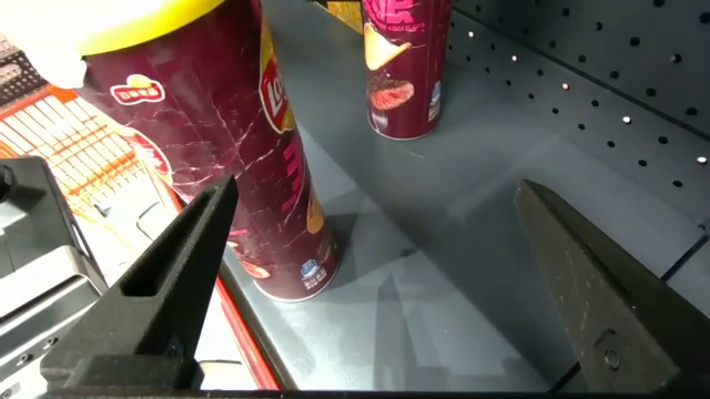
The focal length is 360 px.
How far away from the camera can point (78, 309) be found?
459 mm

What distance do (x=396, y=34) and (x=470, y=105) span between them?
0.141 m

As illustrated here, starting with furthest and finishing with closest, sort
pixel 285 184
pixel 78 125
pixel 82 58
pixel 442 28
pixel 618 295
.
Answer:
pixel 78 125, pixel 442 28, pixel 285 184, pixel 82 58, pixel 618 295

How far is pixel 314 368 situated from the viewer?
0.789ft

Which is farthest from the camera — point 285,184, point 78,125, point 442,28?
point 78,125

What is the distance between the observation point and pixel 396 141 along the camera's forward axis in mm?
340

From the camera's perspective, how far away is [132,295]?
7.6 cm

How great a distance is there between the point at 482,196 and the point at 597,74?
0.423 ft

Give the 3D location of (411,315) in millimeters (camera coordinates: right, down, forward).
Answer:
(41, 82, 253)

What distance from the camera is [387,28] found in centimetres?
24.6

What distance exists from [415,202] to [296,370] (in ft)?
0.513

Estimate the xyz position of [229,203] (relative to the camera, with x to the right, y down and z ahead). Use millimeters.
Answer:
(-38, 2, 112)

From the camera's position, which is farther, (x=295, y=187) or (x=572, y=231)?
(x=295, y=187)

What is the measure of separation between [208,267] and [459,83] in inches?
13.63

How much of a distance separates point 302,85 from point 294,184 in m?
0.253

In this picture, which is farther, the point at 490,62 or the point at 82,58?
the point at 490,62

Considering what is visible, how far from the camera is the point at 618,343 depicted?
7.4 cm

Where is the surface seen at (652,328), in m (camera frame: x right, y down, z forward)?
(0.056, 0.024, 0.067)

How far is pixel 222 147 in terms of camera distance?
0.438ft

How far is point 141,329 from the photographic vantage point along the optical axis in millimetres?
66

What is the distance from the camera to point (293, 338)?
0.830ft

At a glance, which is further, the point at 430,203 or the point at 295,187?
the point at 430,203

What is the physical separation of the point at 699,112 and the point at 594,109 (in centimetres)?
6.5
